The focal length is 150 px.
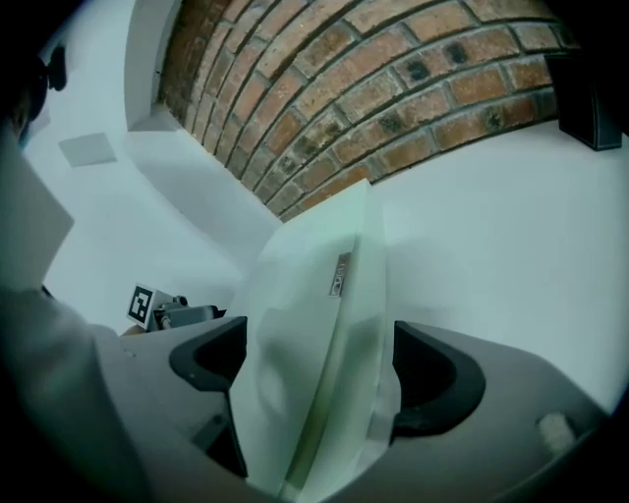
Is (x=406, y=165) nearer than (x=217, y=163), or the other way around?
(x=406, y=165)

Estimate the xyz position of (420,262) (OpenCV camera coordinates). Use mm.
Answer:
(116, 16, 149)

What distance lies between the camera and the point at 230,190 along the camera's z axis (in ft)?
1.345

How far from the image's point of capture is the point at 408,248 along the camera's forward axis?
6.69 inches

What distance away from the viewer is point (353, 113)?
0.201 metres

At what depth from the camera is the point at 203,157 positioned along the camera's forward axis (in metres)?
0.356

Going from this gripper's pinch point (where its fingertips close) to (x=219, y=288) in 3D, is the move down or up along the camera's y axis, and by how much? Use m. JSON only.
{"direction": "down", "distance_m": 0.070}

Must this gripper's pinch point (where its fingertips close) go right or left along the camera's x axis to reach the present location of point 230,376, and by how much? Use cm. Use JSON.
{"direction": "left", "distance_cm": 3.8}

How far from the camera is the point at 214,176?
37.9cm

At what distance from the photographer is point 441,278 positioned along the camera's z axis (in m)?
0.122

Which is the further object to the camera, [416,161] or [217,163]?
[217,163]

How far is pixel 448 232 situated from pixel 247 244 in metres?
0.468

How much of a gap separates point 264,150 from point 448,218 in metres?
0.393

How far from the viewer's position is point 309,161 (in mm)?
304

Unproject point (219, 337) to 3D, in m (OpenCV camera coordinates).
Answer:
(-0.043, 0.039, 0.052)

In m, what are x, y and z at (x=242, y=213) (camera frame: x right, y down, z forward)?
(-0.237, -0.111, 0.430)

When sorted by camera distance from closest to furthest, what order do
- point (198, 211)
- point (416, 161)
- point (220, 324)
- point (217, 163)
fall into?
point (220, 324) < point (416, 161) < point (198, 211) < point (217, 163)

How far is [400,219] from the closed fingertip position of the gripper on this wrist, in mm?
188

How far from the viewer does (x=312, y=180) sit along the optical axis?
0.339 m

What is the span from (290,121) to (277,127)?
0.035 metres

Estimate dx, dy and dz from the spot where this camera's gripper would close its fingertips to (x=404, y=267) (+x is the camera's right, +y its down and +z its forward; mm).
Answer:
(109, -31, 54)

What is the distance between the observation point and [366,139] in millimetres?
230

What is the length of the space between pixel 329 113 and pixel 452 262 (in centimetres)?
29.9

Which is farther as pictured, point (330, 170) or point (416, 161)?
point (330, 170)

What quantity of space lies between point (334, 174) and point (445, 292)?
0.297 m

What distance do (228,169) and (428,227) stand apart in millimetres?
532

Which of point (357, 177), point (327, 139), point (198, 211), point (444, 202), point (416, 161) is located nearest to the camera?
point (444, 202)
